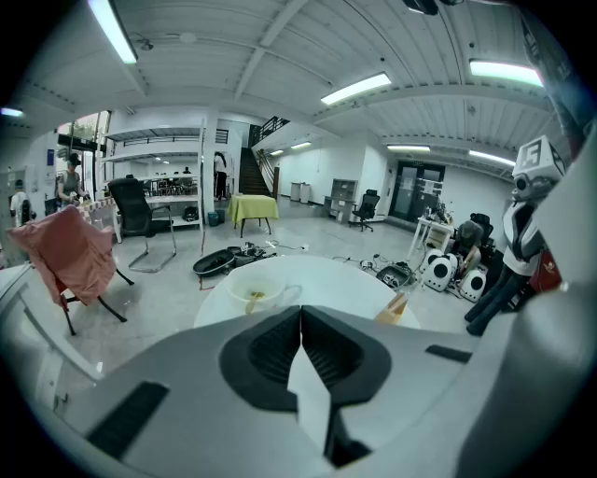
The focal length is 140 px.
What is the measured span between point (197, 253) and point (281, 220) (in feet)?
7.130

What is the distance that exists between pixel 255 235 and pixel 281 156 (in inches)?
220.39

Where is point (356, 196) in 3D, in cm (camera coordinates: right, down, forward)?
(160.0, -115.5, 374.5)

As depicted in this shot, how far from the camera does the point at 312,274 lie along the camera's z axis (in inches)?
15.66

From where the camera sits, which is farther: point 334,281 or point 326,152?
point 326,152

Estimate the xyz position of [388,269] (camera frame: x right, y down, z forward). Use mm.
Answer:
(1076, 394, 1530)

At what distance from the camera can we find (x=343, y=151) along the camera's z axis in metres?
3.794

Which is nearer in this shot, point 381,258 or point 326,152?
point 381,258

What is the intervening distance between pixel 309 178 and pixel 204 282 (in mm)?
4973

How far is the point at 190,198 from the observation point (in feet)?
6.655

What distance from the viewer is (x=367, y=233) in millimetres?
3318

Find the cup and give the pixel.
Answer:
(257, 291)

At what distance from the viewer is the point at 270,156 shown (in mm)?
5800

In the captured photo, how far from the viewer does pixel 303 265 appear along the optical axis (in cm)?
43.6

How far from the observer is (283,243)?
2.191 metres

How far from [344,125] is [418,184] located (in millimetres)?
3443

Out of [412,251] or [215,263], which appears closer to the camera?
[215,263]

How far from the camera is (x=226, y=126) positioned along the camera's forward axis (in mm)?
5639
